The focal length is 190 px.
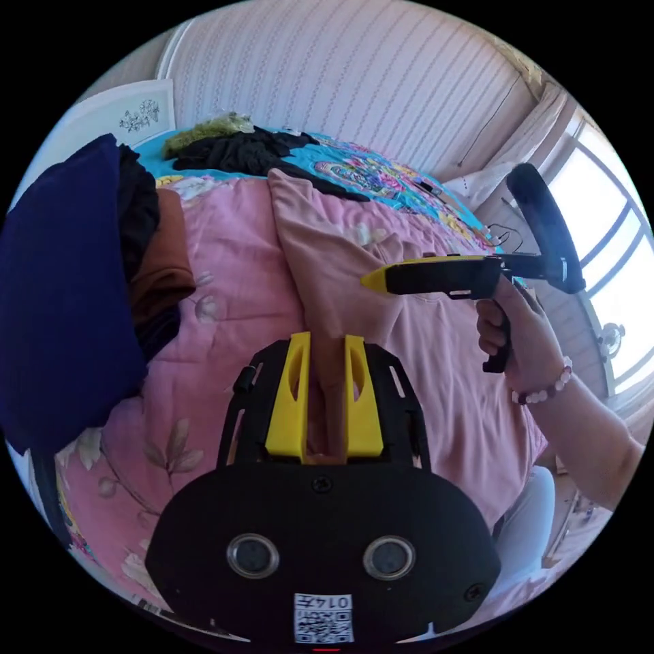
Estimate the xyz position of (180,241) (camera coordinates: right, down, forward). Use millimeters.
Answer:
(-182, -113, 176)

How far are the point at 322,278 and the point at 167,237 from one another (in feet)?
0.633

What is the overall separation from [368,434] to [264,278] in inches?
8.75

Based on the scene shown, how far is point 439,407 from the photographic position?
220 mm

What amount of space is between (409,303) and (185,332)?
0.317 m

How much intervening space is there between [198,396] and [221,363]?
1.62 inches

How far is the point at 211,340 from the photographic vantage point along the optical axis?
0.185 metres

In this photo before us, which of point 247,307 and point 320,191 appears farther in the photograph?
point 320,191

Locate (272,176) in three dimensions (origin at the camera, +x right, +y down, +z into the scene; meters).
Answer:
(-0.128, -0.355, 0.337)

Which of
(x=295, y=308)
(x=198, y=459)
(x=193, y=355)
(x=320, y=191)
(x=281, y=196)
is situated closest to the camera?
(x=198, y=459)

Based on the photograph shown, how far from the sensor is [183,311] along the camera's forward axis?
7.26 inches

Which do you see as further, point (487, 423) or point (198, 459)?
point (487, 423)

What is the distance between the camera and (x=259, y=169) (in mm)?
397

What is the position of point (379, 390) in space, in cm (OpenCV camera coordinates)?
(2.3, 2.5, 8.3)

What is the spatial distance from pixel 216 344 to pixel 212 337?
0.010 m

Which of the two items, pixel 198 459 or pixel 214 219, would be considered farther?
pixel 214 219

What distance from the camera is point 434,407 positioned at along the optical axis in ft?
0.717

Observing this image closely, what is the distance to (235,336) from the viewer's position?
193 mm

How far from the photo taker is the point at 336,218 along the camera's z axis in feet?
1.172

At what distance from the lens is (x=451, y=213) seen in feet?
2.537

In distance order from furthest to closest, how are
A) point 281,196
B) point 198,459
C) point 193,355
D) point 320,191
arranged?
point 320,191
point 281,196
point 193,355
point 198,459

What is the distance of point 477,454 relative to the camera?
20.1 cm

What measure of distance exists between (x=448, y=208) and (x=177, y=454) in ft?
4.332
